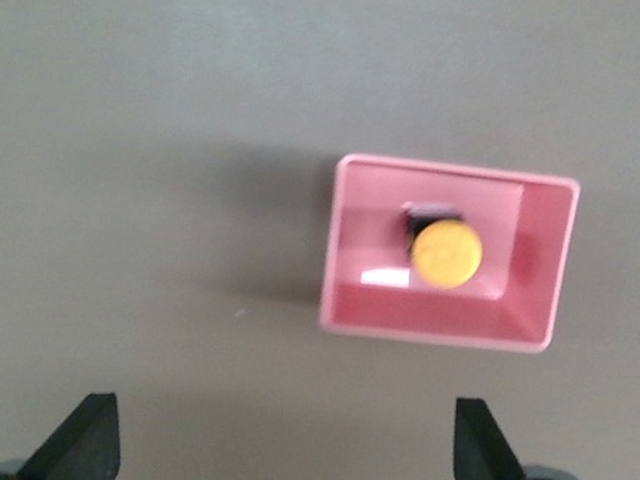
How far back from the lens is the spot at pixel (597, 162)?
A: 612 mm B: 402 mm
B
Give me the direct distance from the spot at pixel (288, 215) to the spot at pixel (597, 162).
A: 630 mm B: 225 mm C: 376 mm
B
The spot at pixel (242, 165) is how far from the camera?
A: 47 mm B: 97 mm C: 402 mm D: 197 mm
C
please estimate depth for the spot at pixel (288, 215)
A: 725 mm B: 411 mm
B
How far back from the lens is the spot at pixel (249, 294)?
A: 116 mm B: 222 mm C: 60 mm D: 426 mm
D
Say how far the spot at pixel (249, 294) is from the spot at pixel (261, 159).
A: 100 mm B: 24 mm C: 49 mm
A
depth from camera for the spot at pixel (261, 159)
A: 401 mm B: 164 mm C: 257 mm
A
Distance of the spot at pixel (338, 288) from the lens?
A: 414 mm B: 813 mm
A
